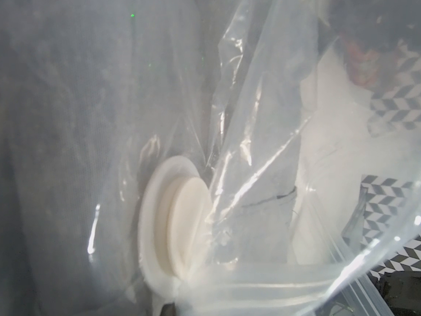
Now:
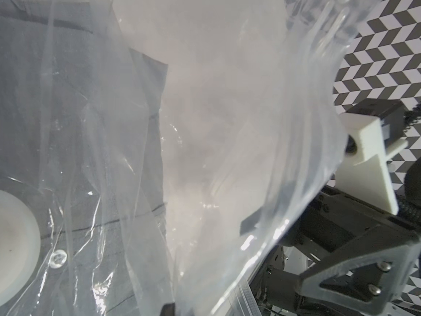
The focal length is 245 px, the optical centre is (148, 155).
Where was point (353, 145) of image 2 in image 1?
moved
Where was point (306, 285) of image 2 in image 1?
moved
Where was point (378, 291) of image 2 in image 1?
moved
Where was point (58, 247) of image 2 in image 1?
moved
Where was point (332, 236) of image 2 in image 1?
moved
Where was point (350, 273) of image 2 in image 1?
moved
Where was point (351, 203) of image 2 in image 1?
moved
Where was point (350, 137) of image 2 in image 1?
moved
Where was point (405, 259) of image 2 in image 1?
moved
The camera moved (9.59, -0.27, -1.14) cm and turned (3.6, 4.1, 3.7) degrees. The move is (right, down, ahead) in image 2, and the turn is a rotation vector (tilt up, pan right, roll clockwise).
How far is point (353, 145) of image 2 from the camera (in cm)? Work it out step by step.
Match in image 1: it moved, so can't triangulate
Estimated depth ~ 19.4 cm
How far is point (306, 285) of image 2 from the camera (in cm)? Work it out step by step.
Match in image 1: it moved, so can't triangulate
Estimated depth ~ 17.7 cm
